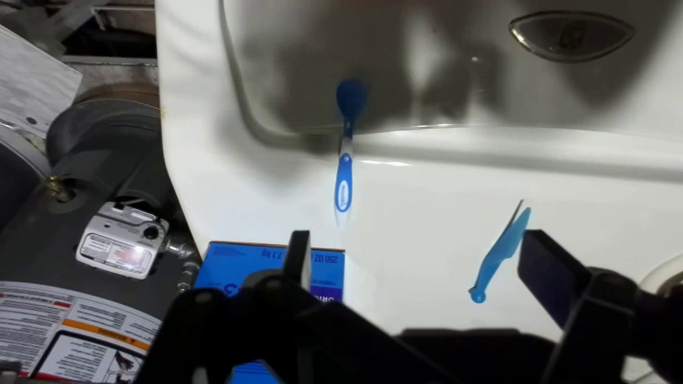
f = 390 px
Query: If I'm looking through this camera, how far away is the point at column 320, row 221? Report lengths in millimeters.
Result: 402
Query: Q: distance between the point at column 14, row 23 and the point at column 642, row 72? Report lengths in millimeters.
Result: 1194
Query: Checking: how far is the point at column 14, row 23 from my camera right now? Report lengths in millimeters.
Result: 901
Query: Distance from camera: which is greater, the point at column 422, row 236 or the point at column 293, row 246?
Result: point at column 422, row 236
